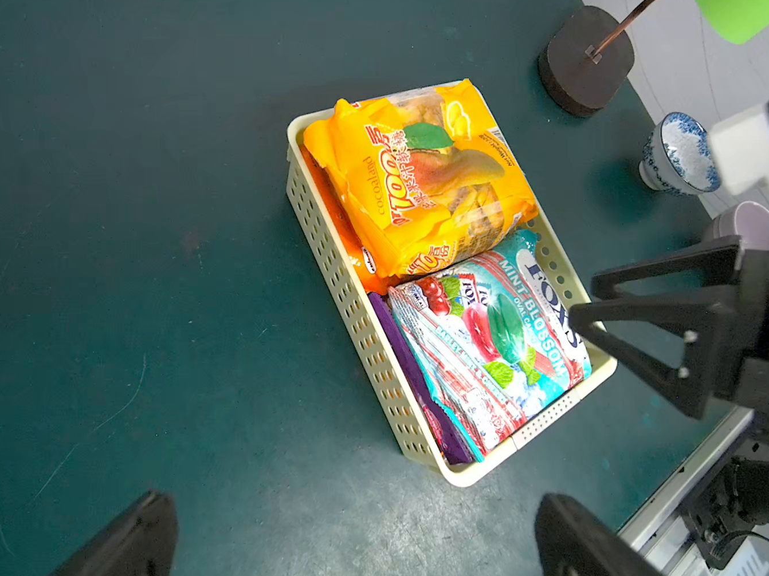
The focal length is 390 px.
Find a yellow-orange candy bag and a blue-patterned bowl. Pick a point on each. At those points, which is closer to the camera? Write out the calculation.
Yellow-orange candy bag: pixel (414, 155), depth ≈ 29.4 cm
Blue-patterned bowl: pixel (678, 169), depth ≈ 49.7 cm
Depths: 29.4 < 49.7
Closer to the camera: yellow-orange candy bag
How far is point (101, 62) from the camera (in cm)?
34.9
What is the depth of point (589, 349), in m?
0.359
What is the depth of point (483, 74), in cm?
50.1
